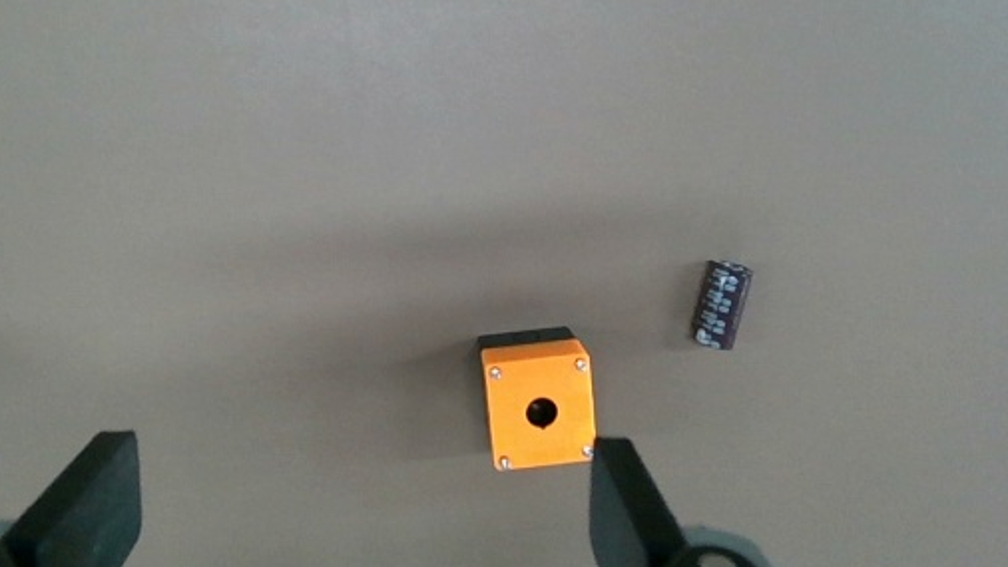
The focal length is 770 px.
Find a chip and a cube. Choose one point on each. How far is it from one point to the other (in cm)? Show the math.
Chip: pixel (722, 303), depth ≈ 55.7 cm
Cube: pixel (538, 400), depth ≈ 54.9 cm
Gap in the image plane ≈ 15.0 cm
Depth gap = 55.7 − 54.9 = 0.8 cm
Straight-line distance = √(gap in the image plane² + depth gap²) = √(15.0² + 0.8²) = 15.0 cm
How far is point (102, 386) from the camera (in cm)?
58.4
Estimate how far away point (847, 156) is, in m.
0.571
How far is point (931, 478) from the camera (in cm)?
60.1
